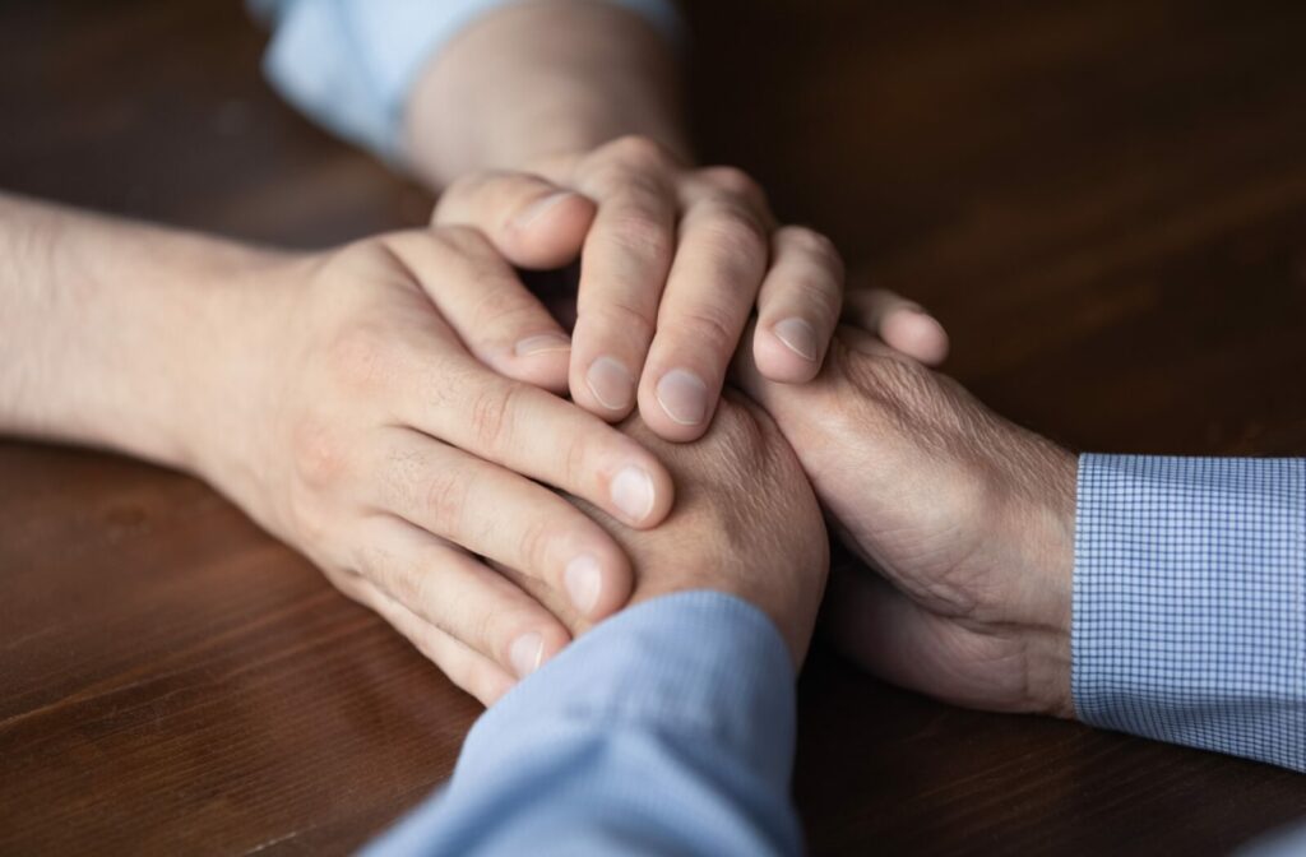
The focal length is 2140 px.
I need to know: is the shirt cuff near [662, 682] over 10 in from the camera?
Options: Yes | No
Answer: Yes
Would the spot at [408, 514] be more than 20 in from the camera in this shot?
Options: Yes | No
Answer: Yes
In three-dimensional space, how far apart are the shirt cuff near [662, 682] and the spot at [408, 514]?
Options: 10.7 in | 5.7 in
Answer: 5.7 in
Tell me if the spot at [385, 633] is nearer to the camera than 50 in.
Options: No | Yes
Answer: Yes
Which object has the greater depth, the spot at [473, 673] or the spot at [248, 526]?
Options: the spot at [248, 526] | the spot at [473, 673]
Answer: the spot at [248, 526]
